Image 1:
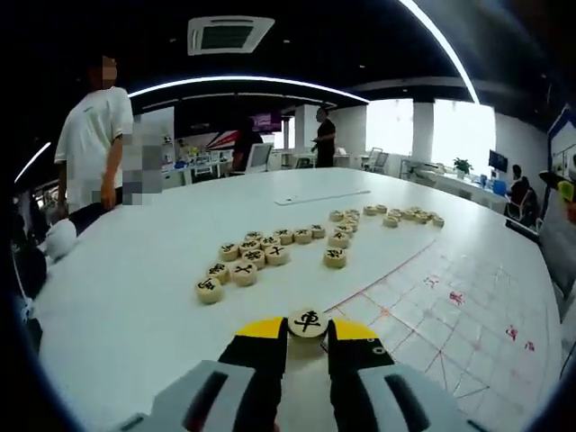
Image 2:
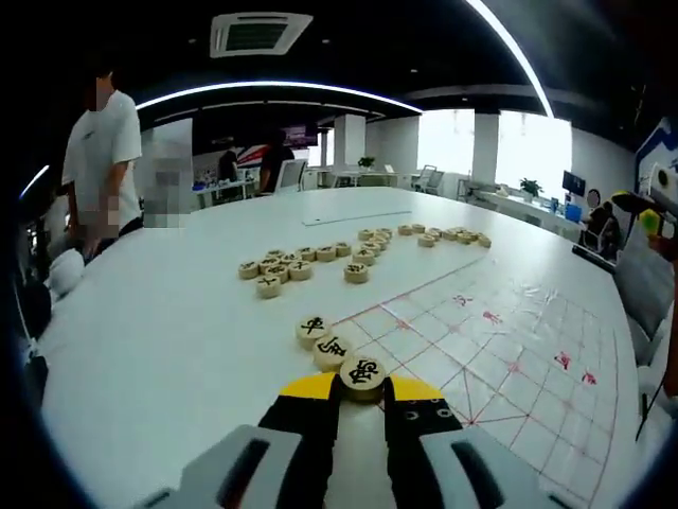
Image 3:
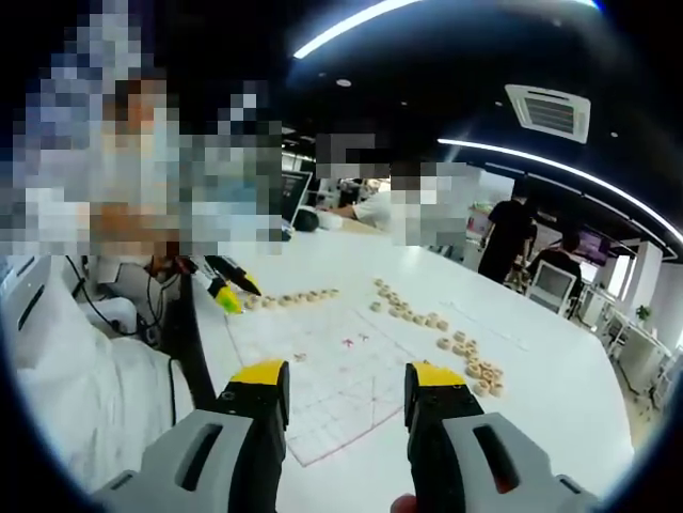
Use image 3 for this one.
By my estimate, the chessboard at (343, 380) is 26.3 cm from the camera.
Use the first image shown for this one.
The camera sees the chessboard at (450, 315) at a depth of 12.1 cm.
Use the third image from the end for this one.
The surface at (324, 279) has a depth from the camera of 18.6 cm.
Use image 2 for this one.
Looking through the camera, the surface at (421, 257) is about 29.9 cm away.
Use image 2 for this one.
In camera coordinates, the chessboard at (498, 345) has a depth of 14.6 cm.
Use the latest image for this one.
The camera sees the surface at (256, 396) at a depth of 7.0 cm.
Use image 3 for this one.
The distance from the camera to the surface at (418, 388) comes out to 8.3 cm.
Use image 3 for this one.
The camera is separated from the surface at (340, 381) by 26.1 cm.
